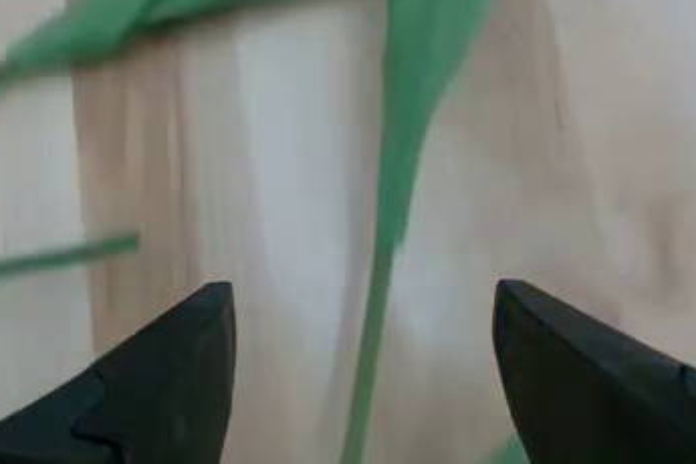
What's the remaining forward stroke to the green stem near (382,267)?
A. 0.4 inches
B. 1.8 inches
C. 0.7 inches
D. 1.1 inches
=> B.
